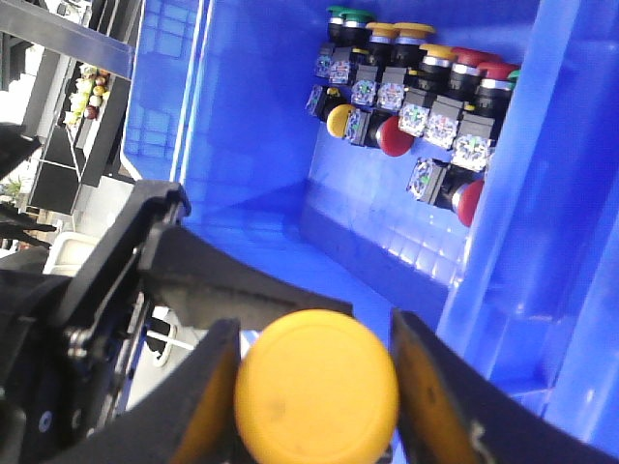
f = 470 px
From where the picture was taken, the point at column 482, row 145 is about 334 millimetres away.
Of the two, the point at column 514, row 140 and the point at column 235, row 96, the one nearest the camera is the point at column 514, row 140.
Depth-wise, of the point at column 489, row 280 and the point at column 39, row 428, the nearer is the point at column 39, row 428.
